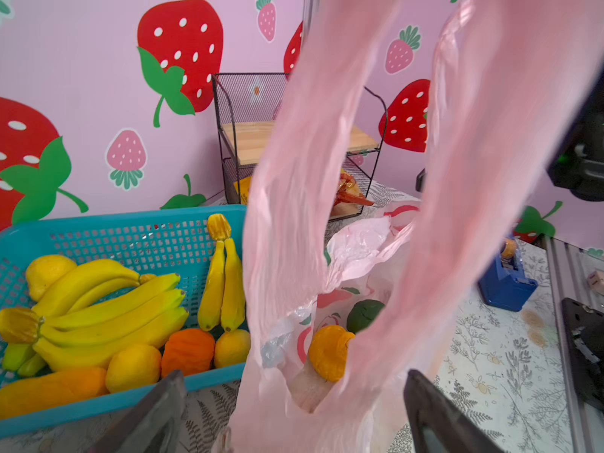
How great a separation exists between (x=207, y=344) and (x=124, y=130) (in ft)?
1.17

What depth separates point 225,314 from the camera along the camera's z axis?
329mm

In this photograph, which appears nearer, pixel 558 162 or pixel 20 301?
pixel 558 162

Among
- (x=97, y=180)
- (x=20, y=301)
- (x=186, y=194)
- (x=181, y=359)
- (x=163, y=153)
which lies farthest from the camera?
(x=186, y=194)

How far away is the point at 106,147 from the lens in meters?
0.41

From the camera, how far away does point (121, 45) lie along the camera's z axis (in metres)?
0.38

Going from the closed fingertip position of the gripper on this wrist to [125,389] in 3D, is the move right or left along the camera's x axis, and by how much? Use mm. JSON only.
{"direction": "left", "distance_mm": 187}

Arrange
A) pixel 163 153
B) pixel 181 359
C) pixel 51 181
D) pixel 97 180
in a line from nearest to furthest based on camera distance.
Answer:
pixel 181 359 → pixel 51 181 → pixel 97 180 → pixel 163 153

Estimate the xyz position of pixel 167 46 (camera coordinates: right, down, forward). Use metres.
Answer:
(-0.227, -0.282, 0.434)

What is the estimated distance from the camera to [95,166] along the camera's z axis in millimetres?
404

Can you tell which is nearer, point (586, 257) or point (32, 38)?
point (32, 38)

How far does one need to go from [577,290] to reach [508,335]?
0.781 feet

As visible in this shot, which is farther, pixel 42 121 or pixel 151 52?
pixel 151 52

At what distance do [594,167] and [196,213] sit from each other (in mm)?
497

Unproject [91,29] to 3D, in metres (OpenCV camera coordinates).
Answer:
(-0.283, -0.247, 0.346)

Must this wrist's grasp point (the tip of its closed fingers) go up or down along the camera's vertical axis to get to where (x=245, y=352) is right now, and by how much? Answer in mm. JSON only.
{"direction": "down", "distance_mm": 92}

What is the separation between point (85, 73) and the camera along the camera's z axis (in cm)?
35.7

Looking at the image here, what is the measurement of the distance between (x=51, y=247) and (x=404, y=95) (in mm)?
781

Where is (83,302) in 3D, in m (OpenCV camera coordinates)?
(-0.309, 0.101, 0.347)

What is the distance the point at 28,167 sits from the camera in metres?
0.34

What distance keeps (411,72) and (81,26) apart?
0.64m

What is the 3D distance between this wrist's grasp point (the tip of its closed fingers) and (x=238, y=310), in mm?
268

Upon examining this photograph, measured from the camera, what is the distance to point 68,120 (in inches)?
14.08

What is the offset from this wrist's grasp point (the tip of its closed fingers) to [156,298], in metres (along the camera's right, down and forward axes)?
(-0.199, 0.039, 0.249)

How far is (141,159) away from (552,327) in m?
0.79

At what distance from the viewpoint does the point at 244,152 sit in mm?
438

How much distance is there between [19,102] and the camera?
0.31 metres
